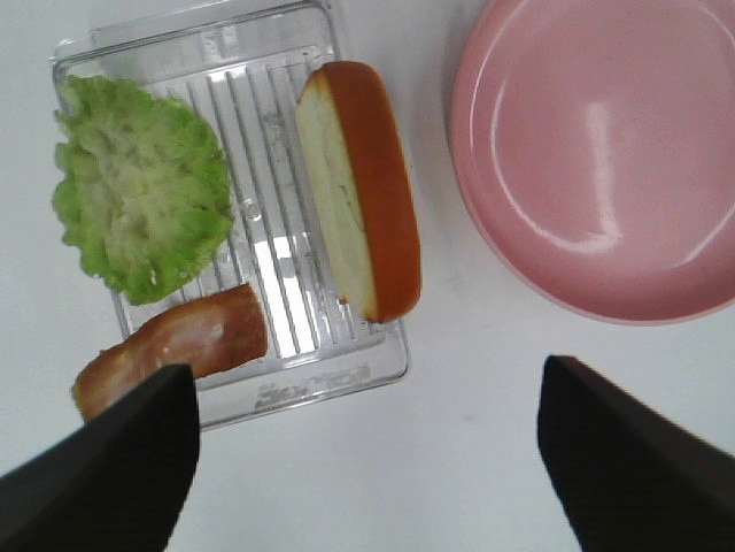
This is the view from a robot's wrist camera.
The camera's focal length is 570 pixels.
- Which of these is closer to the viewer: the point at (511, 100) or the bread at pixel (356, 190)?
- The bread at pixel (356, 190)
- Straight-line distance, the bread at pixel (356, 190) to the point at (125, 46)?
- Around 15.5 cm
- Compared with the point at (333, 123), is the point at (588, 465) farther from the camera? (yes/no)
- No
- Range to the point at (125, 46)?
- Around 26.6 cm
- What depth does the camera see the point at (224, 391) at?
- Around 32.6 cm
